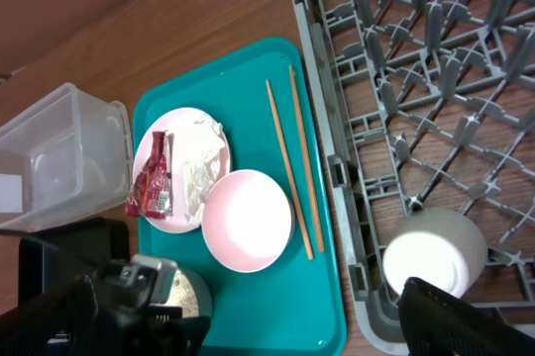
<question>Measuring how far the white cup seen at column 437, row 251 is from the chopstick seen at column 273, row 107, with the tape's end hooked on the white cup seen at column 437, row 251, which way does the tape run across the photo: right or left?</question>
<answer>Left.</answer>
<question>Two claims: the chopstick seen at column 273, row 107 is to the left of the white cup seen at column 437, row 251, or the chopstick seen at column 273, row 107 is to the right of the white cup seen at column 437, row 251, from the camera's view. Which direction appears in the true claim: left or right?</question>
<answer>Left.</answer>
